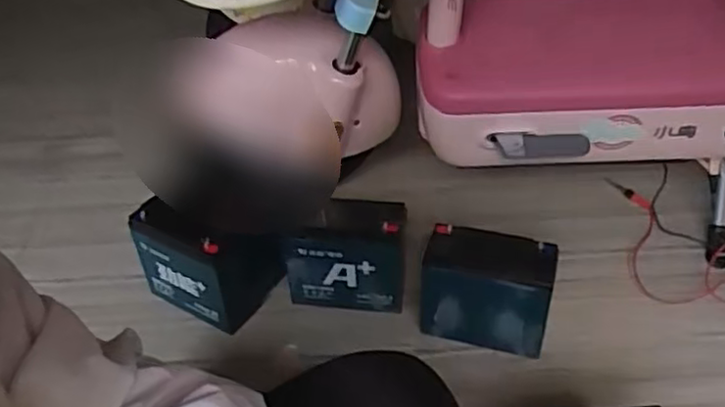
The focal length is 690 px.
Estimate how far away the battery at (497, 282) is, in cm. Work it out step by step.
Endpoints: (421, 275), (551, 300)
Actual size ~ 19.5 cm
Apparent size = sqrt((551 - 421)**2 + (300 - 275)**2) = 132 px
Depth = focal length * actual size / apparent size = 690 * 19.5 / 132 = 101.9 cm
